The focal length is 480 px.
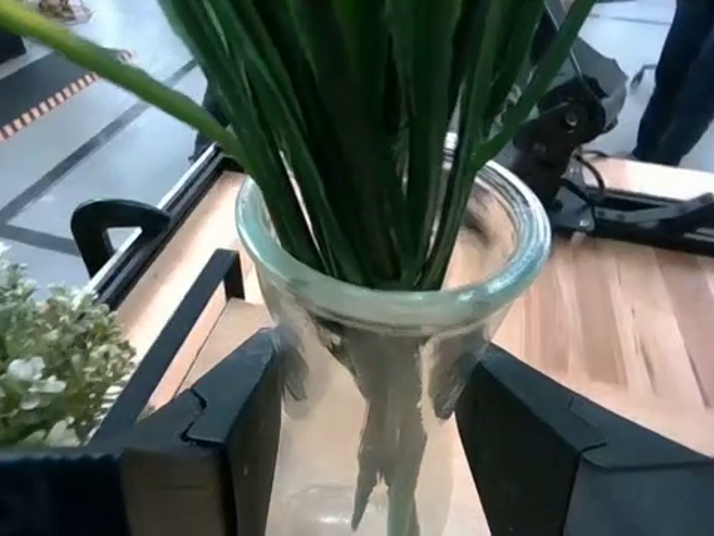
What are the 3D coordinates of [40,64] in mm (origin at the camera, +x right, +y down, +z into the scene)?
(-1805, -1161, 2634)

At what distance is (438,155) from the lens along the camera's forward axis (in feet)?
0.241

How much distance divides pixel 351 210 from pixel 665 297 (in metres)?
0.501

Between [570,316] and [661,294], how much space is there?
10.3cm

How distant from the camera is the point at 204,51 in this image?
2.47 inches

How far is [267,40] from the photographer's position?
6.1 centimetres

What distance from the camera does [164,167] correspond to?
2.016 meters

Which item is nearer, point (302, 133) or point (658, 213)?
point (302, 133)

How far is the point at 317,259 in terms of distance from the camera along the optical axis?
8.2 centimetres

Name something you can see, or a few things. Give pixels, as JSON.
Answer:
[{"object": "glass vase", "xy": [399, 322]}]

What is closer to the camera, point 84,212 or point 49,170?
point 84,212

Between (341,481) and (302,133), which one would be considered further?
(341,481)

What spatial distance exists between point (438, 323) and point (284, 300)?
0.95 inches

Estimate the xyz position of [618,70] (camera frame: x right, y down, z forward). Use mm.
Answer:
(247, -187, 469)

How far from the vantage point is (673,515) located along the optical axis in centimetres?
5.0

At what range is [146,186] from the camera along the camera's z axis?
1.908 m

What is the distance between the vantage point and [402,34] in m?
0.062

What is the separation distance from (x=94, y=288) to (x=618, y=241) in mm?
530
